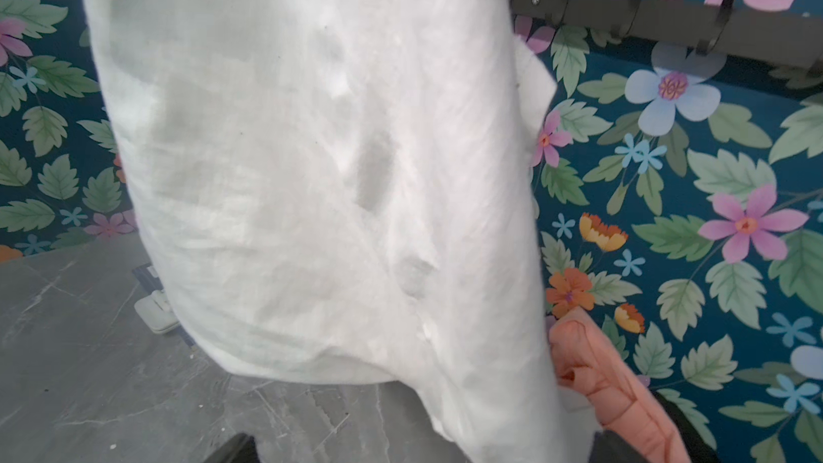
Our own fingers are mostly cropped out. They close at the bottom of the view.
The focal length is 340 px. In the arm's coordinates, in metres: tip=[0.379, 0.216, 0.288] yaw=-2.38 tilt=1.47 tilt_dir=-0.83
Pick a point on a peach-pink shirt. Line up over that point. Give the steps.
Peach-pink shirt: pixel (613, 380)
Where the gripper would land: below the image
Offset right in the image ≈ 0.222 m
Offset up in the image ≈ 0.167 m
Image right, in the arm's axes = (cos(yaw), sin(yaw)) = (cos(-2.38), sin(-2.38)) = (-0.724, -0.690)
Image up, in the arm's axes = (-sin(yaw), cos(yaw)) = (0.690, -0.724)
Move = offset right × image right + offset up × image up = 0.222 × (-0.724, -0.690) + 0.167 × (0.690, -0.724) = (-0.045, -0.274) m
Goal = tip + move = (0.379, 0.216) + (-0.045, -0.274) = (0.334, -0.058) m
Length of the move = √((-0.045)² + (-0.274)²) = 0.278 m
Lined up before the move (within 0.02 m)? 0.278 ≥ 0.02, so no
